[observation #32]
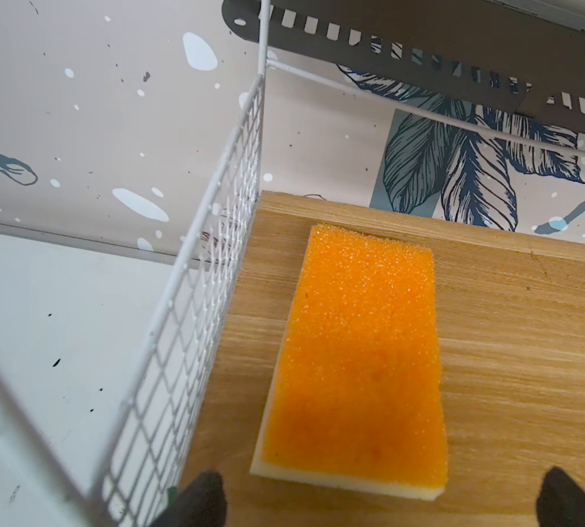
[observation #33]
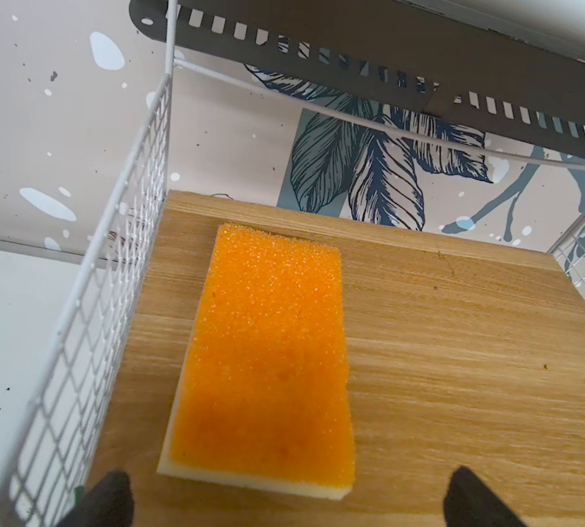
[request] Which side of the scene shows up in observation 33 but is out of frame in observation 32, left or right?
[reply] Right
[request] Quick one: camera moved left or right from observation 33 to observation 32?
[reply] Left
